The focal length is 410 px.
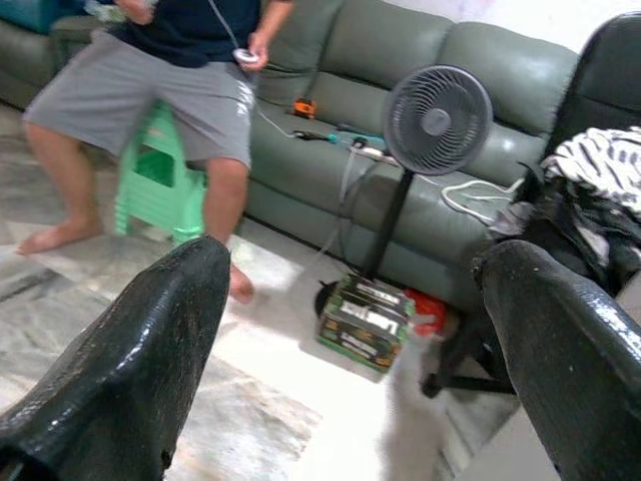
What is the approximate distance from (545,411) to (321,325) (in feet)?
3.477

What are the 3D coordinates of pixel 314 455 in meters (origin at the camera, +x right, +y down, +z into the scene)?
(-0.014, 0.484, 0.892)

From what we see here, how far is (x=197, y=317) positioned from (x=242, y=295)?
118.1 centimetres

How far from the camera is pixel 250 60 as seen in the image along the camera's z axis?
3.537 feet

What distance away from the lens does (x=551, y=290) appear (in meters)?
0.073

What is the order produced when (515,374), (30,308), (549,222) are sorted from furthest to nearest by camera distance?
(30,308) > (549,222) > (515,374)

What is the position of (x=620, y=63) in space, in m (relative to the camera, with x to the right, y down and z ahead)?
(0.631, -0.364, 0.858)

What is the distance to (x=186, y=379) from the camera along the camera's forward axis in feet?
0.258

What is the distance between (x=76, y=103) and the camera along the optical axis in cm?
102.4

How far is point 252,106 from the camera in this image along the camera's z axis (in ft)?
3.640

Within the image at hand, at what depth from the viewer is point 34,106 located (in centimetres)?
101.6

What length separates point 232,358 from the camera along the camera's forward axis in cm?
105.5

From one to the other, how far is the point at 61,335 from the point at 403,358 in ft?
2.974

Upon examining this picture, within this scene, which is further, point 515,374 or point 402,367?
point 402,367

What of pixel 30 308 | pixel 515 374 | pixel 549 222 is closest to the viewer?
pixel 515 374

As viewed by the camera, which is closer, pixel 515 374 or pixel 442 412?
pixel 515 374

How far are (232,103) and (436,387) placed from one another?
90.4cm

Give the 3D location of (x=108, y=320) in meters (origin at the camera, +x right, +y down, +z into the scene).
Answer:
(-0.034, 0.013, 0.064)

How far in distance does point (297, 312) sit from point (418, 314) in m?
0.395

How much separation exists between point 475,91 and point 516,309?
905mm

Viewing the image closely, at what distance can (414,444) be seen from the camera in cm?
96.1

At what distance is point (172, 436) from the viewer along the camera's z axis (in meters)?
0.075
